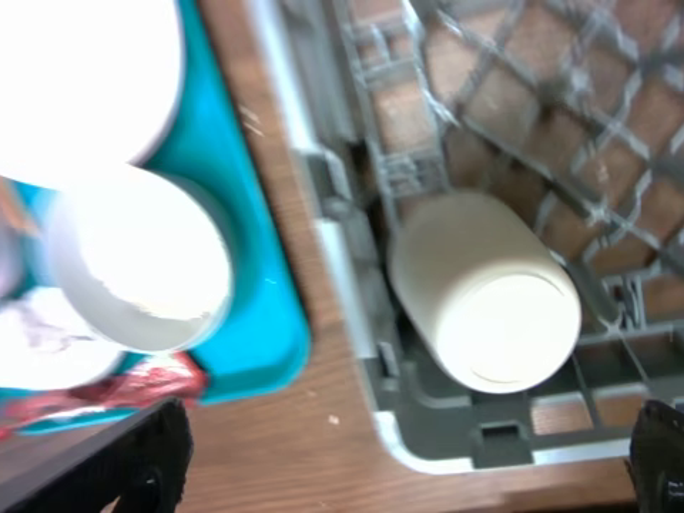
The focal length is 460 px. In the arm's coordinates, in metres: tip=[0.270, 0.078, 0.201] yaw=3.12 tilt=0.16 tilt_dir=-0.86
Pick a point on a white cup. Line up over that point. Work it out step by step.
White cup: pixel (485, 291)
Going straight down, the gripper lands at: (433, 280)
Offset right in the image: about 0.018 m
Offset up in the image: about 0.001 m
Image right, in the arm's axes = (cos(yaw), sin(yaw)) = (cos(3.12), sin(3.12)) = (-1.000, 0.022)
Image up, in the arm's axes = (-sin(yaw), cos(yaw)) = (-0.022, -1.000)
Move = offset right * image right + offset up * image up = 0.018 * (-1.000, 0.022) + 0.001 * (-0.022, -1.000) = (-0.018, -0.001) m
Target = tip + move = (0.270, 0.078) + (-0.018, -0.001) = (0.252, 0.077) m
Distance to move = sqrt((-0.018)^2 + (-0.001)^2) = 0.018 m
Lined up to begin with (within 0.02 m)? 0.018 < 0.02, so yes
